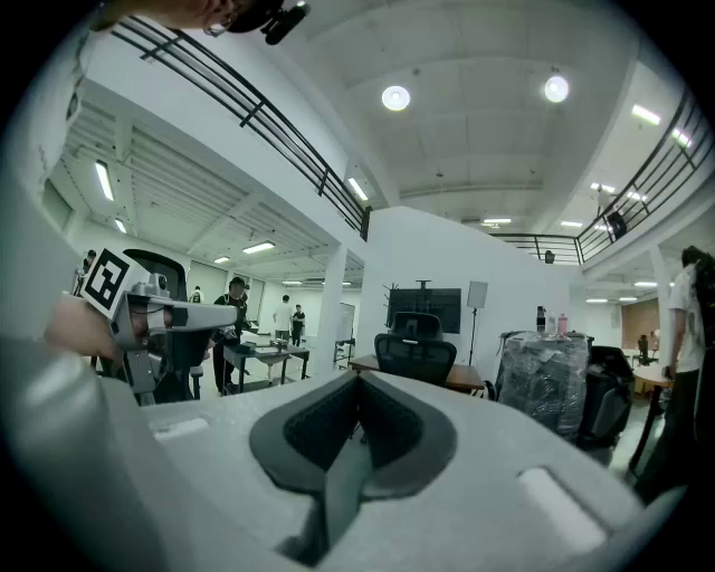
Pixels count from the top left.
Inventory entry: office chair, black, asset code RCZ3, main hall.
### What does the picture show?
A fisheye view past a gripper's dark jaws into a large white room with a railed upper level, office chairs, tables and several people.

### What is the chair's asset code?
The chair's asset code is RCZ3.

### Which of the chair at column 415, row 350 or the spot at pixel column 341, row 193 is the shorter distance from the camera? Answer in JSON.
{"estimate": "chair at column 415, row 350"}

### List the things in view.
Gripper, office chairs, tables, screen, railings, ceiling lights, people, plastic-wrapped stack.

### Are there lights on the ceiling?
Yes, there are lit lights on the ceiling.

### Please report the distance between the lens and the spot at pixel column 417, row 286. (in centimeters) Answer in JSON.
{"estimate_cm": 287}

